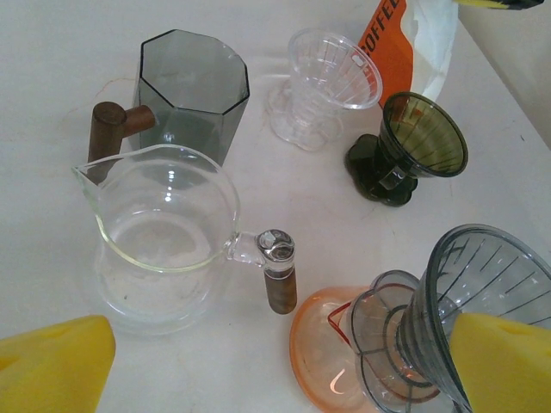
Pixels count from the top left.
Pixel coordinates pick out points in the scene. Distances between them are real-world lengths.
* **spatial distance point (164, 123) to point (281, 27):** 30.8 cm
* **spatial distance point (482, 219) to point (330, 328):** 28.8 cm
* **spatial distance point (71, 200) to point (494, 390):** 28.8 cm
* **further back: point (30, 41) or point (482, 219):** point (482, 219)
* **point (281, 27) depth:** 46.8 cm
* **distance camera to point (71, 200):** 26.6 cm
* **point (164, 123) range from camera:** 24.2 cm
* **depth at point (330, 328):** 29.4 cm
